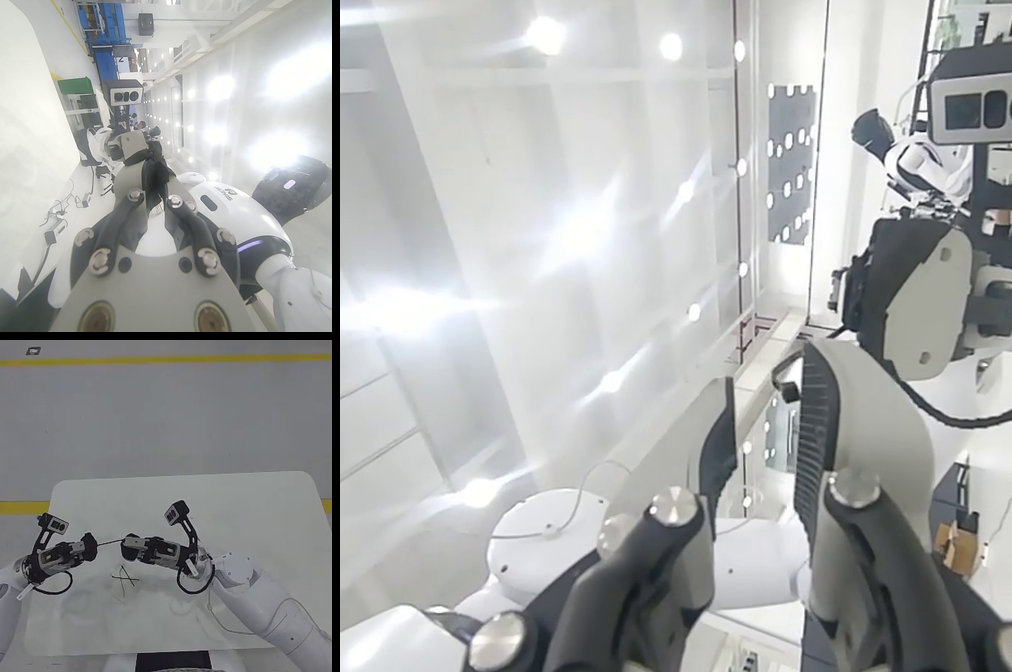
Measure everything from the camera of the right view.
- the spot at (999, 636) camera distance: 0.06 m
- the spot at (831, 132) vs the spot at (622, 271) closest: the spot at (622, 271)
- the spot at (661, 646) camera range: 0.08 m
